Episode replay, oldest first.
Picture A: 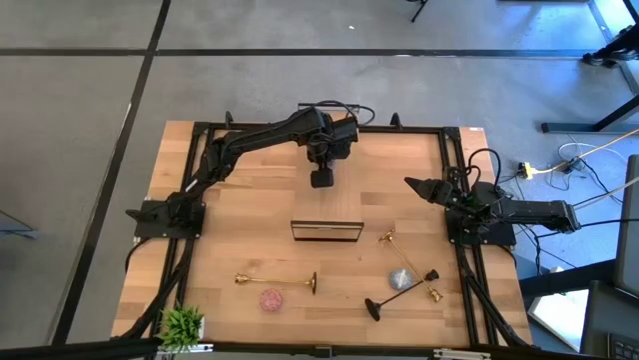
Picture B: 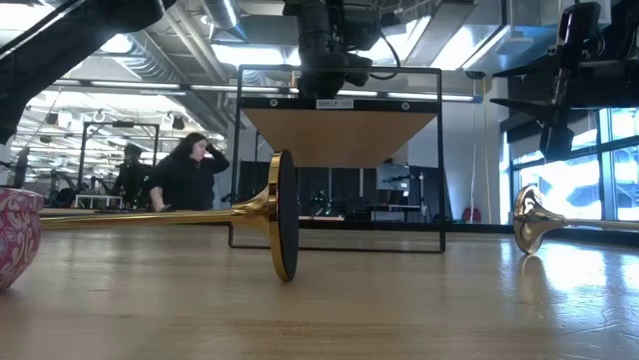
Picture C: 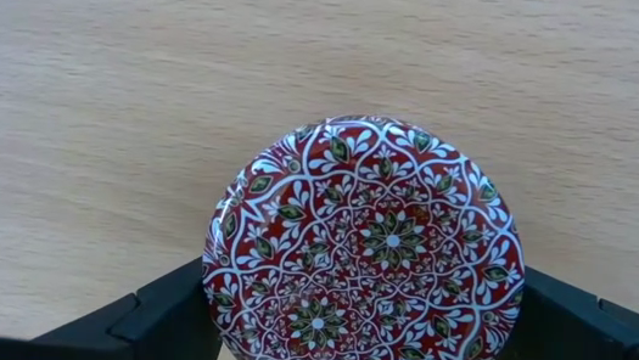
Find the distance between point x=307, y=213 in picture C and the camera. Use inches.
2.8 inches

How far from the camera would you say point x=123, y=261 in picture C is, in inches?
4.7 inches

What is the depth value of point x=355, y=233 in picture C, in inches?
2.8 inches

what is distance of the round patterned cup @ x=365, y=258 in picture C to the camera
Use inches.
2.8 inches

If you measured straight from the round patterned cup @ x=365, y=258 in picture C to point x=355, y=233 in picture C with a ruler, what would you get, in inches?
0.2 inches

